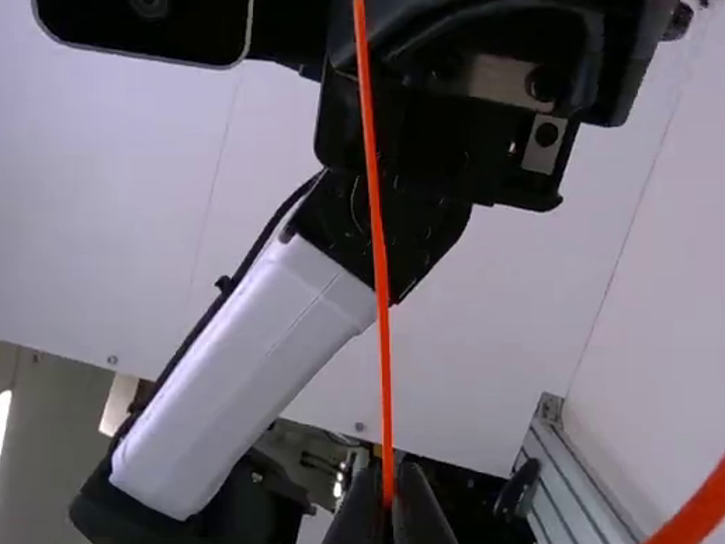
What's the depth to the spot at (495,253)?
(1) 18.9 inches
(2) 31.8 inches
2
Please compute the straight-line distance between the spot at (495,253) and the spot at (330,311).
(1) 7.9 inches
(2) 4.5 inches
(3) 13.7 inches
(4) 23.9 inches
4
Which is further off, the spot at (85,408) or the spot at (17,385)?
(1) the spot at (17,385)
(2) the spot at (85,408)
2
